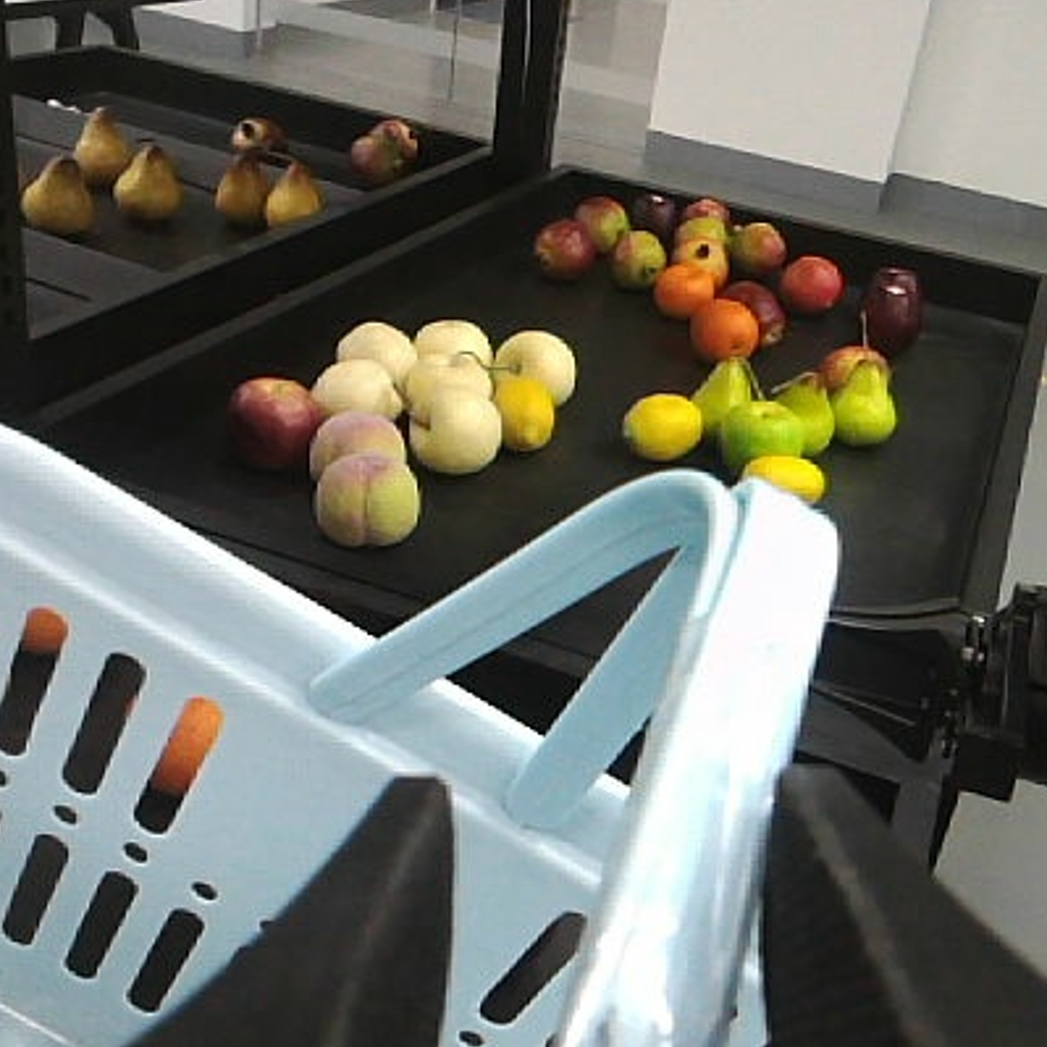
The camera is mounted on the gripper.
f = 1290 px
- est. distance the basket at (19, 903) to the dark red apple at (274, 418) (inches): 29.1
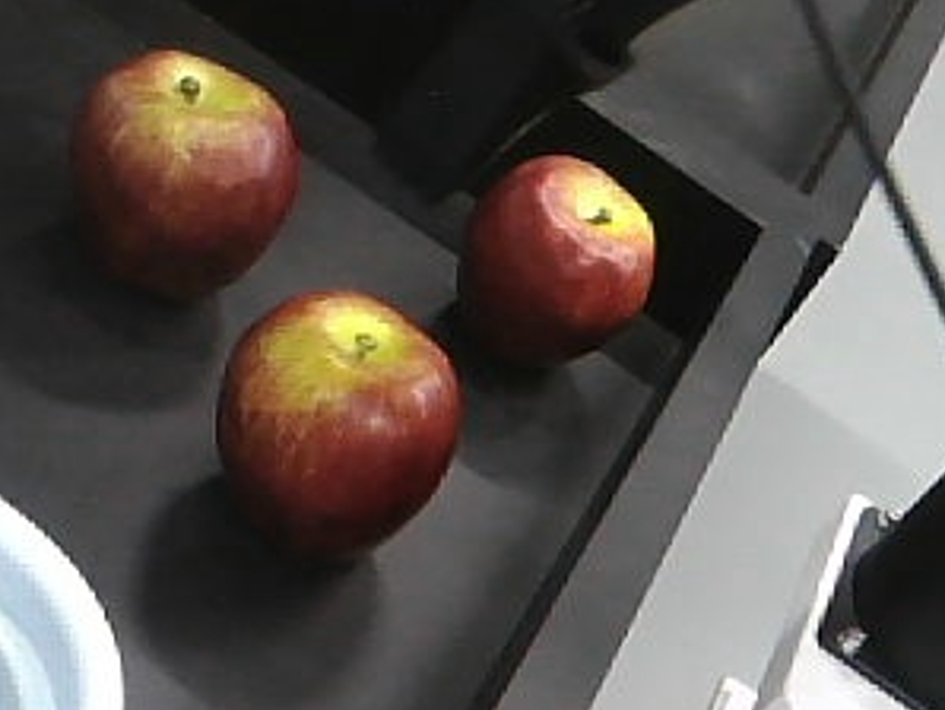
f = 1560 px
- est. distance the dark red apple at (182, 147) to the pinkish-red apple at (337, 416) (inches): 4.6
